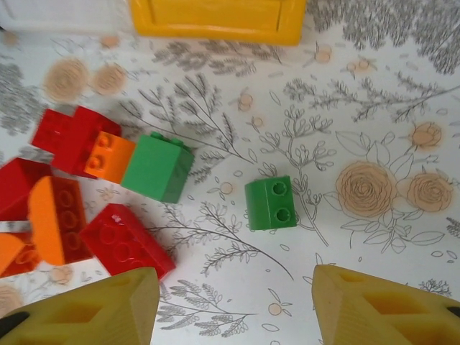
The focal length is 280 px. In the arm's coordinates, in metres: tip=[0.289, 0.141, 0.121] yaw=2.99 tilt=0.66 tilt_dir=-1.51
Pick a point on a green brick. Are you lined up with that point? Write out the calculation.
Green brick: at (271, 203)
Going straight down, the gripper lands at: (259, 253)
Error right in the picture: about 0.010 m
Error up in the picture: about 0.032 m
Picture right, in the arm's axes = (cos(yaw), sin(yaw)) = (cos(2.99), sin(2.99)) = (-0.989, 0.151)
Picture up, in the arm's axes = (-sin(yaw), cos(yaw)) = (-0.151, -0.989)
Move = error right * picture right + error up * picture up = 0.010 * (-0.989, 0.151) + 0.032 * (-0.151, -0.989) = (-0.015, -0.030) m
Target = tip + move = (0.289, 0.141) + (-0.015, -0.030) = (0.274, 0.111) m
Distance to move = sqrt((-0.015)^2 + (-0.030)^2) = 0.034 m
Lined up (within 0.02 m)? 0.034 >= 0.02, so no
